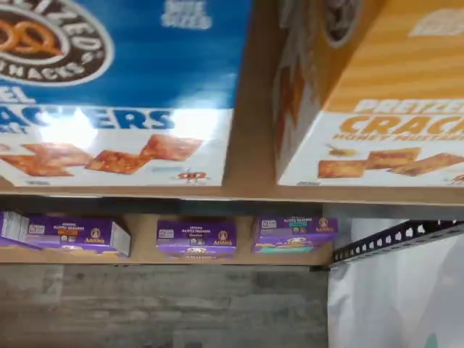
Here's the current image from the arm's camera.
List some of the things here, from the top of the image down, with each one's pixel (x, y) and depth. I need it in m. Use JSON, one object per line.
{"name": "blue pretzel cracker box", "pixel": [93, 92], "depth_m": 0.169}
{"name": "yellow pretzel cracker box", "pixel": [365, 92], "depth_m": 0.169}
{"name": "purple snack box", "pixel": [14, 226], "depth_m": 0.786}
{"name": "black metal shelf bracket", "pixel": [409, 233], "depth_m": 0.601}
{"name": "purple snack box", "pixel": [290, 234], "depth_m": 0.763}
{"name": "purple snack box", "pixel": [75, 235], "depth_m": 0.742}
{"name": "purple snack box", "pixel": [175, 238], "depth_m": 0.748}

